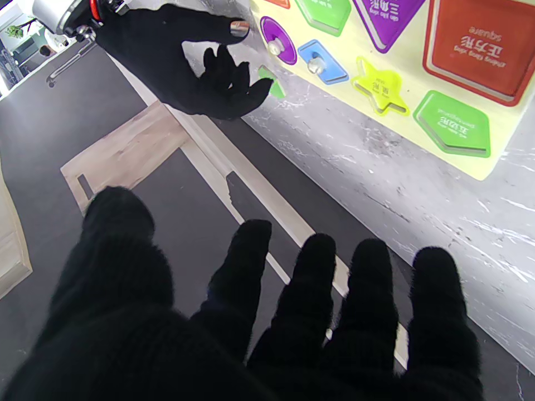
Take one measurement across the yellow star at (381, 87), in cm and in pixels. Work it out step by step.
True size ≈ 5.1 cm
Endpoints: (356, 59), (406, 115)
Size in the image = √((406 - 356)² + (115 - 59)²) = 75 px
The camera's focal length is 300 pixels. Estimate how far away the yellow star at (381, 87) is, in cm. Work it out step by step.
Depth = focal length × true size / size in the image = 300 × 5.1 / 75 = 20.4 cm
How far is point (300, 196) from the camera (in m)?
0.59
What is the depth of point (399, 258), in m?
0.49
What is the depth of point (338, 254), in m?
0.53
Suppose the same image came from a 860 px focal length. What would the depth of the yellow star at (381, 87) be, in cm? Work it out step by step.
Depth = focal length × true size / size in the image = 860 × 5.1 / 75 = 58.5 cm
